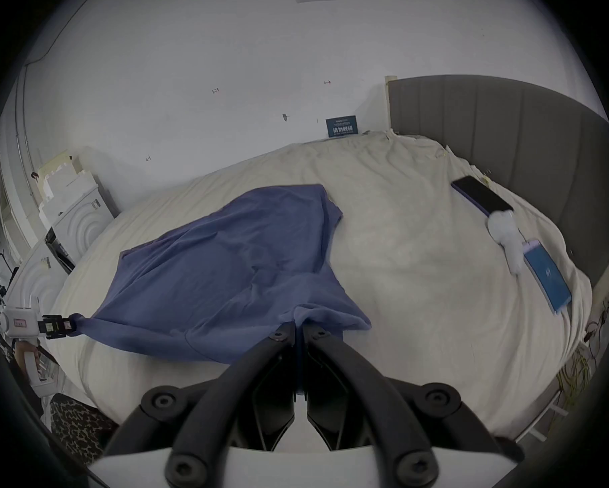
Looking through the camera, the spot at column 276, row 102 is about 33.4 inches away.
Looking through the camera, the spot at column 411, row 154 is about 20.6 inches away.
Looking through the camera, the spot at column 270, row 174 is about 25.4 inches away.
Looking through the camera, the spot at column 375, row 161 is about 21.0 inches away.
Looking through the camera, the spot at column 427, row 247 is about 10.5 inches away.
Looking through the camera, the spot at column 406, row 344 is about 7.1 inches away.
